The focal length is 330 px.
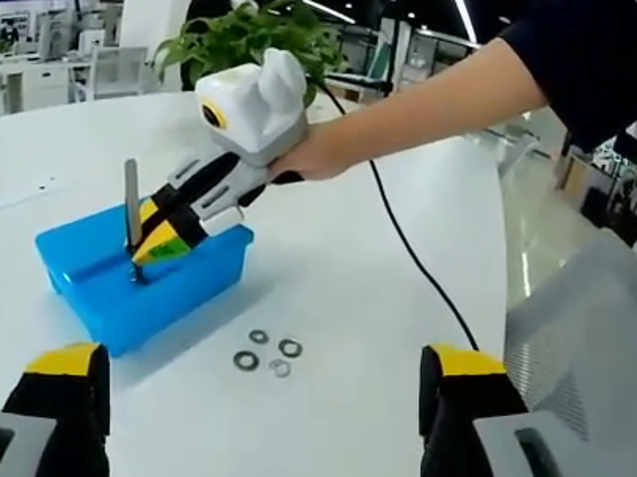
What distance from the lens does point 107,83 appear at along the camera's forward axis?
1.983 metres

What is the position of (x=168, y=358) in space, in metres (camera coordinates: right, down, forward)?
(-0.107, 0.093, 0.218)

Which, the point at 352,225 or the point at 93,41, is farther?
the point at 93,41

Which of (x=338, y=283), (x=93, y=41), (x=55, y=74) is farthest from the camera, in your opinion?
(x=93, y=41)

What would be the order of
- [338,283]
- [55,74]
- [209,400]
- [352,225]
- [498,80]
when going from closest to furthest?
[209,400] < [498,80] < [338,283] < [352,225] < [55,74]

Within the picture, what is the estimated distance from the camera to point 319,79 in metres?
0.624

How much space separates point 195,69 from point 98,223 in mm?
492

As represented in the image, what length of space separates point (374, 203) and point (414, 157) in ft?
1.426

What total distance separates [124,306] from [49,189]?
322mm

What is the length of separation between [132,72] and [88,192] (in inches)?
96.04

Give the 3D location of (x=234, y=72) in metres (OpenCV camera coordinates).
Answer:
(-0.060, -0.124, 0.220)

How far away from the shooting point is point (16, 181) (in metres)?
0.338

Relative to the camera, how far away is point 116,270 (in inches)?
10.68

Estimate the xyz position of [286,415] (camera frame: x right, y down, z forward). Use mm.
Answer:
(-17, 123, 206)

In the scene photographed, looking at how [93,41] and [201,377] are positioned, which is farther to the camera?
[93,41]

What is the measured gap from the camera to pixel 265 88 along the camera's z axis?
20.8cm

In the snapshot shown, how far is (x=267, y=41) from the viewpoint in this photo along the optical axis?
1.711ft

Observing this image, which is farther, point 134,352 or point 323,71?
point 323,71

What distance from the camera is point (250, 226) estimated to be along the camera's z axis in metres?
0.404

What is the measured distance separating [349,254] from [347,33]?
18.938ft

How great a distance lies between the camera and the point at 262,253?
0.362m

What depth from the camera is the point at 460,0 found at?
3674 mm

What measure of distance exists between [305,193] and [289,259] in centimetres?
18.5
